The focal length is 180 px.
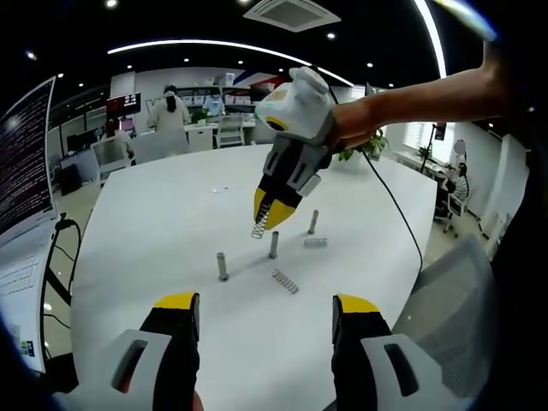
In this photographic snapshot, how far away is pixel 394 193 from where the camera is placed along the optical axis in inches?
28.07

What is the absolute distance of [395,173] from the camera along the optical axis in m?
1.06

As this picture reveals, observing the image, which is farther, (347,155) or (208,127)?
(208,127)

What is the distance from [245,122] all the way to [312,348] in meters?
3.36

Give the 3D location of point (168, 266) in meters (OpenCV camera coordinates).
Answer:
(-0.189, 0.099, 0.290)

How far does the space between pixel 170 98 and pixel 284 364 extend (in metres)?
2.69

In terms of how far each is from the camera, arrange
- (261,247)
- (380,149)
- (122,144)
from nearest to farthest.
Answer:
(261,247)
(380,149)
(122,144)

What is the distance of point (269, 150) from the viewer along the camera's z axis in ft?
3.73

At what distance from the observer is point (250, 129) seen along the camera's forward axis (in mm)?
3055

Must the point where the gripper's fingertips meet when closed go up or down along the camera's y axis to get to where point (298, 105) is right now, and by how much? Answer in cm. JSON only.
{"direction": "up", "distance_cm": 16.6}

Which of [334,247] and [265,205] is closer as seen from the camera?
[265,205]

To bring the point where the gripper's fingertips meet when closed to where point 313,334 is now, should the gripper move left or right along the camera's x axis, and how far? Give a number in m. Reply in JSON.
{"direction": "right", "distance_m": 0.059}

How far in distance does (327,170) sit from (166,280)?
820 mm

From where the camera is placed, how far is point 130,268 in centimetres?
26.7

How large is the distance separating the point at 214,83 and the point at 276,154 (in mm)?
6144

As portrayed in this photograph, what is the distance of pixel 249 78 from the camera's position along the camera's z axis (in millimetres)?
4883

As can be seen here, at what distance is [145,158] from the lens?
964mm

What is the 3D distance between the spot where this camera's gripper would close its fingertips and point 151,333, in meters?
0.08

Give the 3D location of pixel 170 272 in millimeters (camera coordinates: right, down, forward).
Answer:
(-179, 107, 280)

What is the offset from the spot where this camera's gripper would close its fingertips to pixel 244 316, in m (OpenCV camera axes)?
(-0.040, 0.091, 0.116)

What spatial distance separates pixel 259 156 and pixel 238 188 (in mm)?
468

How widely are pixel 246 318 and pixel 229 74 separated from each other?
20.299ft

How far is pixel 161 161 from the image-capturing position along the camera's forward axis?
86.4 cm

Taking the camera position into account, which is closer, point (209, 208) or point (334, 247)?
point (334, 247)

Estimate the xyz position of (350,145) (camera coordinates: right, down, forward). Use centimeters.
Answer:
(11.8, -10.0, 23.1)

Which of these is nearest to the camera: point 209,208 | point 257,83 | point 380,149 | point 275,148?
point 275,148

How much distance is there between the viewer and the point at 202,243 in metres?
0.36
